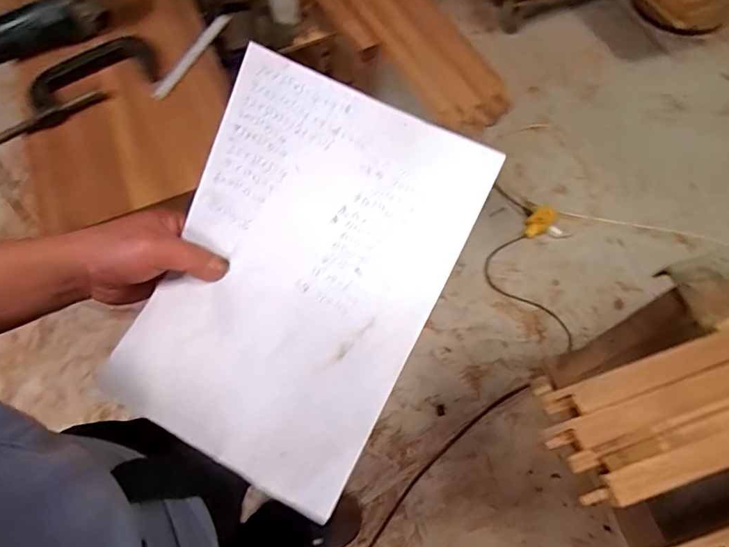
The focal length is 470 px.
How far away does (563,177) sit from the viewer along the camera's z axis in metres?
1.572

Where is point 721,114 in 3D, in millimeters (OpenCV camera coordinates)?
(1319, -586, 1683)

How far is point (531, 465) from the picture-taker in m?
1.246

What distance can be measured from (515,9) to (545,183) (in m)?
0.748

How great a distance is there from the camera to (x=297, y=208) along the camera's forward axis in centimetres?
37.4

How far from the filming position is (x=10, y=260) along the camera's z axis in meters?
0.346

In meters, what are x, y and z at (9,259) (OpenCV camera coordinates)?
(-0.256, -0.010, 0.345)

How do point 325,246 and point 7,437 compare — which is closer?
point 7,437

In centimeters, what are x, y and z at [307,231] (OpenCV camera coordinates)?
(-4.4, -3.3, 37.2)

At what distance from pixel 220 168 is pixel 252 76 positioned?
7.3cm

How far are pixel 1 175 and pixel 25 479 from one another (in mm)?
1567

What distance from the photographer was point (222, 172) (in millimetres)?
373

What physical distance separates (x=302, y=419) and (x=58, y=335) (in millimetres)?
1461

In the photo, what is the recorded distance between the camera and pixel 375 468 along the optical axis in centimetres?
125.9

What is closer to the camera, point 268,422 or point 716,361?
point 268,422

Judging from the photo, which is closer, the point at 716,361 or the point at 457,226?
the point at 457,226

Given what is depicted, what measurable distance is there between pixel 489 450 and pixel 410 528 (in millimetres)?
289

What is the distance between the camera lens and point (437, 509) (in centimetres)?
121.2

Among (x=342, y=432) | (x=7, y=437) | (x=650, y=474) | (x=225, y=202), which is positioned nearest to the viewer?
(x=7, y=437)

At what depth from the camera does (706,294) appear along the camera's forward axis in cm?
65.9

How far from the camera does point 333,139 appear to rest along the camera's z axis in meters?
0.365

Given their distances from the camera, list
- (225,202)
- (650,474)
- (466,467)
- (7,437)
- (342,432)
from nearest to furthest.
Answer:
(7,437)
(342,432)
(225,202)
(650,474)
(466,467)

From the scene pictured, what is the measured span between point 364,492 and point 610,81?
1.672 metres
